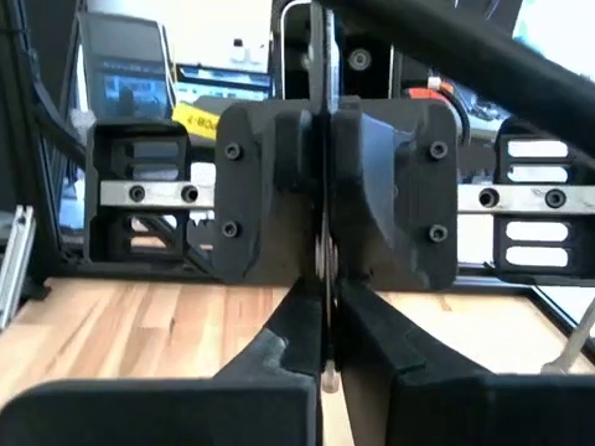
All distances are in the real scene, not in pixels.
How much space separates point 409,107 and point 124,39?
2.462 metres

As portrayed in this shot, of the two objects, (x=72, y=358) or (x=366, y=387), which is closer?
(x=366, y=387)

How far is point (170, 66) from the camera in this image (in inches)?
91.73

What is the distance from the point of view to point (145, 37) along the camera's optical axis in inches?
85.85

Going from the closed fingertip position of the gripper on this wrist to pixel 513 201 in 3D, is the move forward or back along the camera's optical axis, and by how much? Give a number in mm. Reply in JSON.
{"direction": "forward", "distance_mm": 26}

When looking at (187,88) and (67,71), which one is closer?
(67,71)

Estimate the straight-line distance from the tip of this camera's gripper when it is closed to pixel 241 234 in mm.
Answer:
31

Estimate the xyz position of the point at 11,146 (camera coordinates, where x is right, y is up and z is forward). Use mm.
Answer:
(-346, 92, 475)

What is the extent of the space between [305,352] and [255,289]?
1.718 feet

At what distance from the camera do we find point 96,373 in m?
0.414

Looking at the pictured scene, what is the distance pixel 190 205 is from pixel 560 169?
13.0 cm

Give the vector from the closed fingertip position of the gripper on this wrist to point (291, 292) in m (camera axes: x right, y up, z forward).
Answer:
(-0.010, 0.003, -0.017)

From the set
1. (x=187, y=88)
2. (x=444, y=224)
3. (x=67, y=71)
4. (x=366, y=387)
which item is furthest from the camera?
(x=187, y=88)

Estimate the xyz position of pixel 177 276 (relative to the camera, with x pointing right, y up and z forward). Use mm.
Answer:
(-173, -78, 576)

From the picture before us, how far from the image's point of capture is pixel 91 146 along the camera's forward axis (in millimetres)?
150

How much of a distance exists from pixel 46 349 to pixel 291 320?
1.536 feet

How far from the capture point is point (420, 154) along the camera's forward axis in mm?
124

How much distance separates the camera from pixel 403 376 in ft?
0.188

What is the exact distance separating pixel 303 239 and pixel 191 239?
0.072 meters

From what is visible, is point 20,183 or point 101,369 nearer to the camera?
point 101,369

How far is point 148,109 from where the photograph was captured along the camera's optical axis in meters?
2.311

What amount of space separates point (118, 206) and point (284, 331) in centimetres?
10.2

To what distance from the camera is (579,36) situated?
233.4 centimetres

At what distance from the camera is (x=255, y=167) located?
0.397 feet

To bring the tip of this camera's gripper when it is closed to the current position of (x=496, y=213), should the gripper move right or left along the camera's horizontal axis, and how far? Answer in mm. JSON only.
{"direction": "right", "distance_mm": 60}

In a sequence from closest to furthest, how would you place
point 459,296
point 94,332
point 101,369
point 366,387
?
point 366,387 → point 101,369 → point 94,332 → point 459,296

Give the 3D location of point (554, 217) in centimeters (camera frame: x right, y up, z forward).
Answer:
(8.6, 0.2, 13.6)
